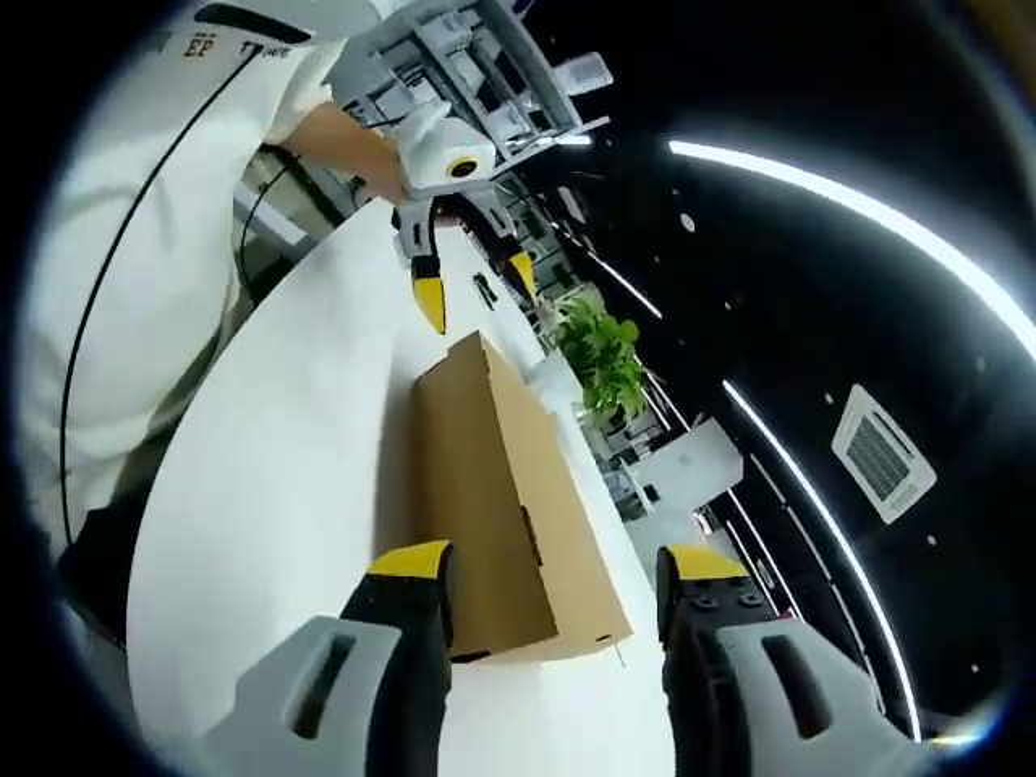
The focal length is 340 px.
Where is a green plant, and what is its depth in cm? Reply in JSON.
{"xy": [599, 356], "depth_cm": 84.9}
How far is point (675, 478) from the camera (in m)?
5.10
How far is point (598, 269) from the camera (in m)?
5.08
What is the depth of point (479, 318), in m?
0.84
